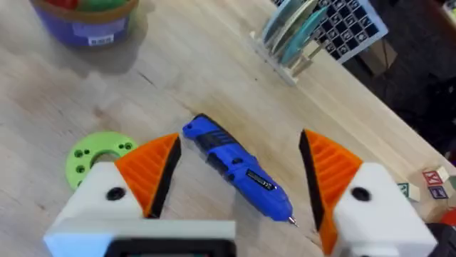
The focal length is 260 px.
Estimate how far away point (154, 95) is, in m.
0.40
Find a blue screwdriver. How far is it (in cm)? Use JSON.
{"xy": [239, 168], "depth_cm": 36.9}
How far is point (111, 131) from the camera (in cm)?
35.9
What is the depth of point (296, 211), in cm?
43.1
